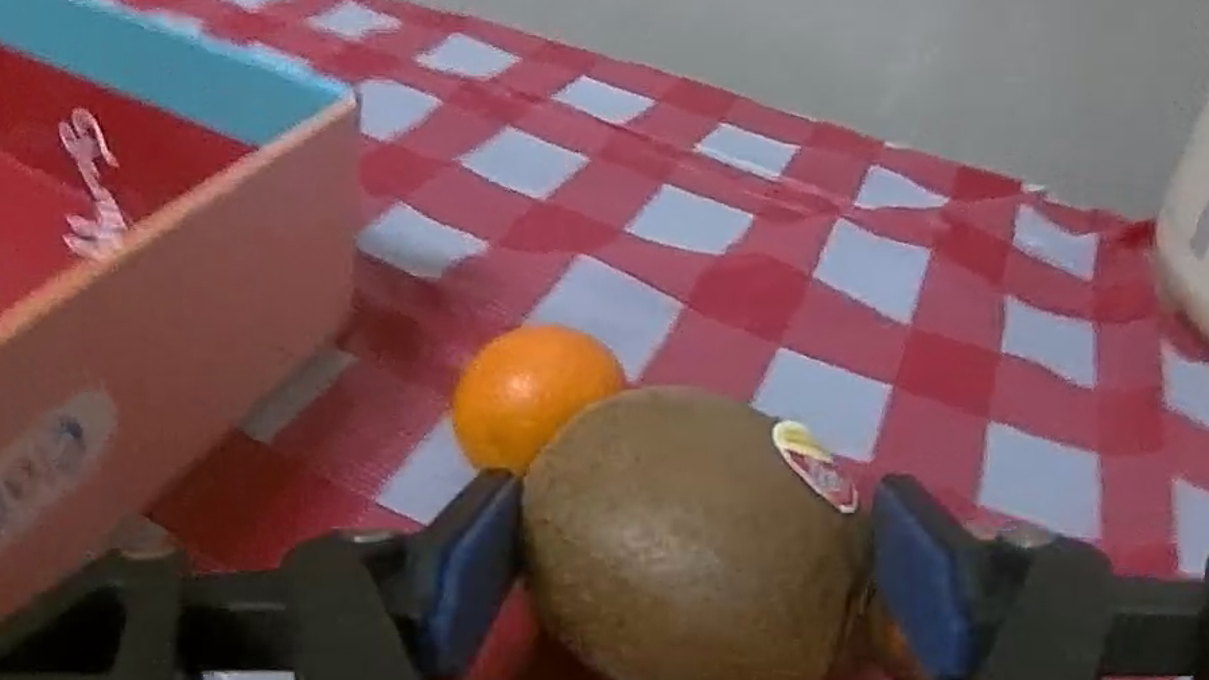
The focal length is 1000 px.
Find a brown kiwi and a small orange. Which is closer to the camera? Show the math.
Brown kiwi: at (684, 560), depth ≈ 12.5 cm
Small orange: at (535, 377), depth ≈ 17.9 cm
Compare the depths: 12.5 < 17.9
Closer to the camera: brown kiwi
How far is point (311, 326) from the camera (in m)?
0.20
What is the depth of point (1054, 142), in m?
0.40
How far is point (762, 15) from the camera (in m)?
0.41
